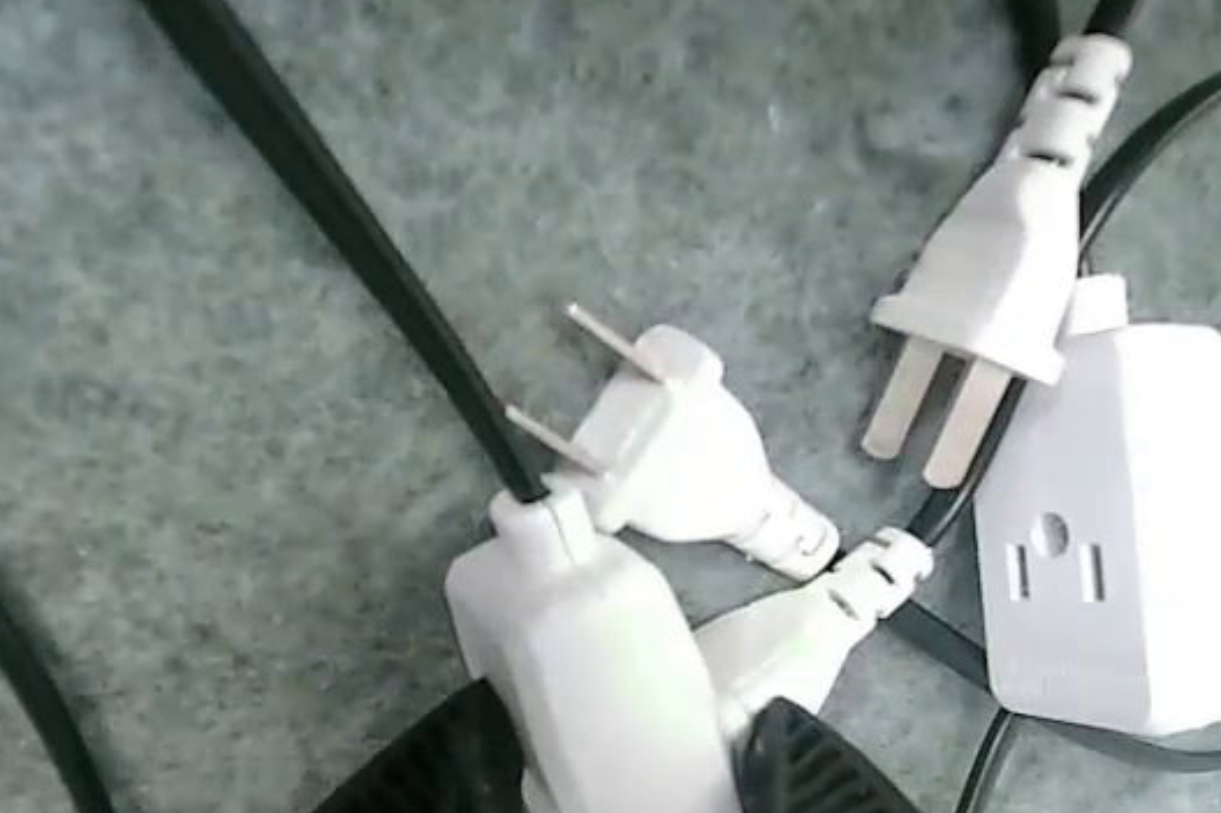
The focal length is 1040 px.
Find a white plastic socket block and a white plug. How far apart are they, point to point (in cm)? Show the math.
White plastic socket block: at (1120, 550), depth ≈ 14.9 cm
White plug: at (666, 457), depth ≈ 13.4 cm
Offset across the image ≈ 6.6 cm
Depth offset = 14.9 - 13.4 = 1.5 cm
Straight-line distance = √(offset across the image² + depth offset²) = √(6.6² + 1.5²) = 6.8 cm
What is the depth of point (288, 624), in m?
0.134
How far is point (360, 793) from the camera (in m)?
0.105
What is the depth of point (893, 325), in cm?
14.6
